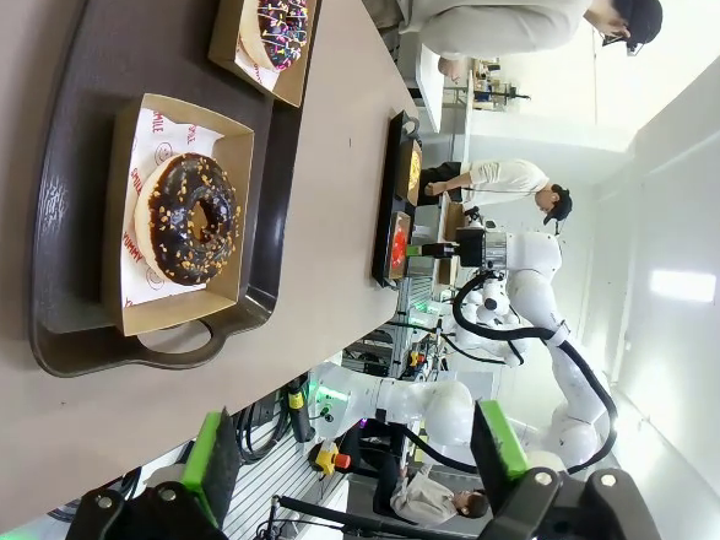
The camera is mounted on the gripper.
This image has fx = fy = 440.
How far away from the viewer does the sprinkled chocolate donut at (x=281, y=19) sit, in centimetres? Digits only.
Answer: 34.2
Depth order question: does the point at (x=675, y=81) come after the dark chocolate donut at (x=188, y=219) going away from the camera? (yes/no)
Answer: yes
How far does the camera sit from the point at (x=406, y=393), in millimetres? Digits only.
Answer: 1106
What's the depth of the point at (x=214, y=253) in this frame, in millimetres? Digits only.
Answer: 311
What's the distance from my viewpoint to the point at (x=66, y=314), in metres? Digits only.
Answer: 0.231
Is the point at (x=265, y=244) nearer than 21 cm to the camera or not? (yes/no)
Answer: no
